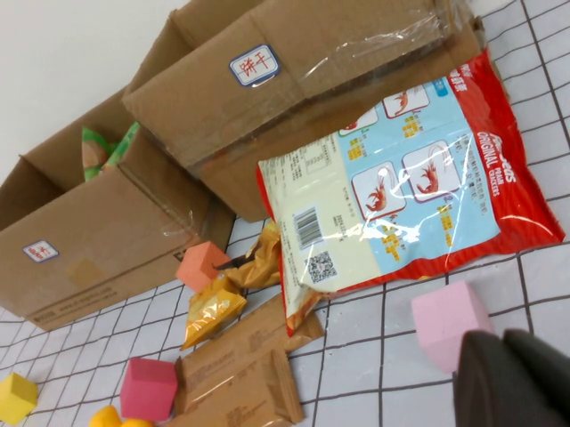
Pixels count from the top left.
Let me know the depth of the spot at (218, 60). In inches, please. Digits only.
16.8
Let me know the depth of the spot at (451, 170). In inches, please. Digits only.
14.0
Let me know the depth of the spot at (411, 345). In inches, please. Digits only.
14.2
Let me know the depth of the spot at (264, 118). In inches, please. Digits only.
18.4
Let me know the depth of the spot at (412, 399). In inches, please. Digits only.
13.2
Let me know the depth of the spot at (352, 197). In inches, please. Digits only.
14.8
